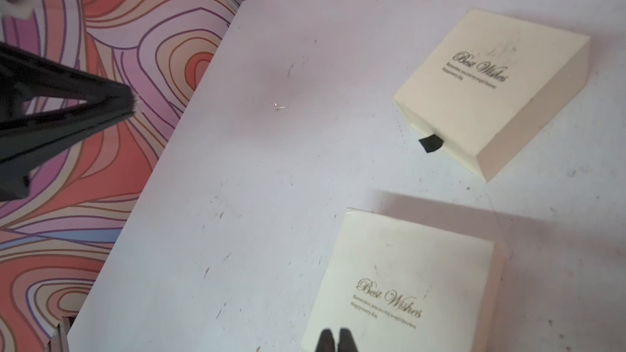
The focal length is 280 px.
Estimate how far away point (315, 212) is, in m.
0.261
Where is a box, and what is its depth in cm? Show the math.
Pixel: (505, 71)
Edges: (445, 37), (543, 125)
Size in the image = sqrt((543 - 445)**2 + (125 - 37)**2) = 132 px
True size ~ 8.6 cm
Depth = focal length * true size / size in the image = 280 * 8.6 / 132 = 18.2 cm
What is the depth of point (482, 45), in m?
0.183
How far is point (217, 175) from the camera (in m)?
0.397
